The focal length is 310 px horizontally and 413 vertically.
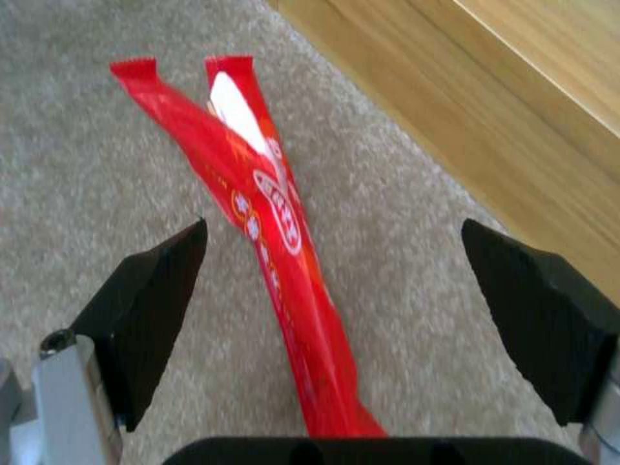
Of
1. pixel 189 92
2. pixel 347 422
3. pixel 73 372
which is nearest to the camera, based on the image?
pixel 73 372

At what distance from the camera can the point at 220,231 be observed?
21.9 centimetres

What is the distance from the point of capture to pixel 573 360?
76 mm

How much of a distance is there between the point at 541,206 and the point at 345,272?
149mm

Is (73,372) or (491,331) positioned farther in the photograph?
(491,331)

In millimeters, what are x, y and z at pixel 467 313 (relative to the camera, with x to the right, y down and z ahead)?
(113, 43, 224)

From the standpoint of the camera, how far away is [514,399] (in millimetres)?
211

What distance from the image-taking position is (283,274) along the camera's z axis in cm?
18.9

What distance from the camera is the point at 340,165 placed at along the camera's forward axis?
247 mm

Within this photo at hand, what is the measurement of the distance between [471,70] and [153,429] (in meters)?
0.261

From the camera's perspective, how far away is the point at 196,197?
22.3 centimetres

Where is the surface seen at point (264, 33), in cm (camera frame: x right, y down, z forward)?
(-4.1, -13.3, 27.6)

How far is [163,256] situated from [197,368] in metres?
0.116

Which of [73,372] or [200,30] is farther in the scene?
[200,30]

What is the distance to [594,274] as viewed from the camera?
8.85 inches

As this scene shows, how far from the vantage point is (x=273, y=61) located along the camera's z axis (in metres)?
0.268

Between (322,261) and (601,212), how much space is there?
0.184 m
